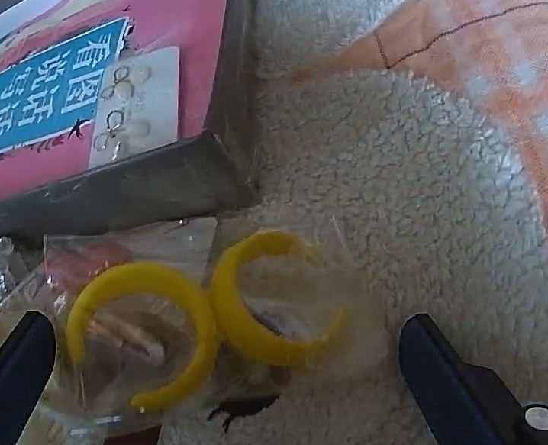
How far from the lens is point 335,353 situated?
11.9 centimetres

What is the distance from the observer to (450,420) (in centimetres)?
8.3

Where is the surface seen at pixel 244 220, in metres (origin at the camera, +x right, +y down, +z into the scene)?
(-0.010, -0.001, 0.157)

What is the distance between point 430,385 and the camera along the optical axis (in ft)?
0.306

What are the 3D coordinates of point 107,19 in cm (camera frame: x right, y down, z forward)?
(-10.2, -12.7, 26.1)

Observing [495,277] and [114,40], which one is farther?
[114,40]

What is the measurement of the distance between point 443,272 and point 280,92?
3.90 inches

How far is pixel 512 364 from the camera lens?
97 millimetres

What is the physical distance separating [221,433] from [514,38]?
157 millimetres

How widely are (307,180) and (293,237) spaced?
0.030 metres

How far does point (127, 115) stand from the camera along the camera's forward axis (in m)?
0.187

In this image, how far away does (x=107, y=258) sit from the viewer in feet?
0.466

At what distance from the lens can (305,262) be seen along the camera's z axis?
12.8cm

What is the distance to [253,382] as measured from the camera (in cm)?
11.6

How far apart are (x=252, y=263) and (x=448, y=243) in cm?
5.3

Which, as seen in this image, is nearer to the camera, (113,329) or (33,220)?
(113,329)

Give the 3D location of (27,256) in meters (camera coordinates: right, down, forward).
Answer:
(-0.100, 0.015, 0.173)

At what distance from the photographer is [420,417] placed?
103 millimetres

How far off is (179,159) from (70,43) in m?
0.185

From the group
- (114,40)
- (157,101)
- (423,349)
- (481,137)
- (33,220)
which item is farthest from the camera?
(114,40)

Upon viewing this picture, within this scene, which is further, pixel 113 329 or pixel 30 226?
pixel 30 226

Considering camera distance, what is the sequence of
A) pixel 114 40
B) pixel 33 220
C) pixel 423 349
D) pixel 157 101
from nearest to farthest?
pixel 423 349
pixel 33 220
pixel 157 101
pixel 114 40

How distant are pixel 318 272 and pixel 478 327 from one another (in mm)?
46
